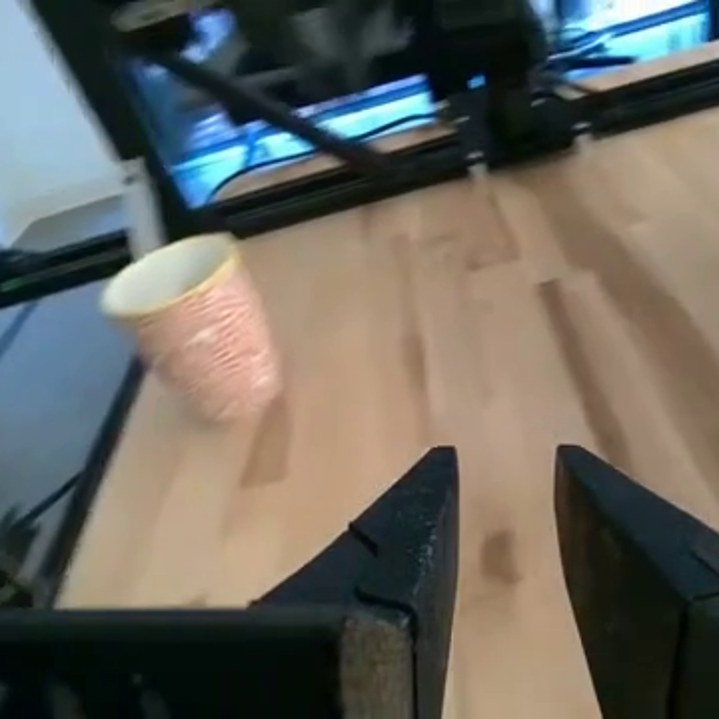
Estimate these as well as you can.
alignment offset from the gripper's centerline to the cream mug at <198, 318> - left 161 millimetres and down 57 millimetres
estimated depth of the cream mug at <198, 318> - 387 millimetres
